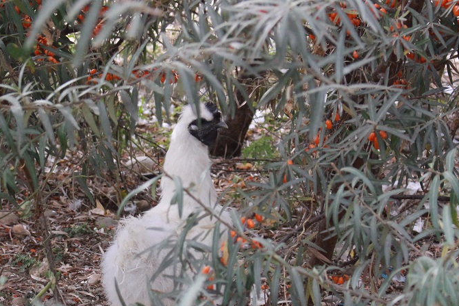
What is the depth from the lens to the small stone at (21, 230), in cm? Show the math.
Edge pixels: (11, 229), (29, 230)
True span parallel to the image plane ≈ 15.0 cm
Span in pixels = √((29 − 11)² + (230 − 229)²) = 18 px
Focal length ≈ 640 px
Depth = focal length × true span ÷ span in pixels = 640 × 15.0 ÷ 18 = 533.3 cm
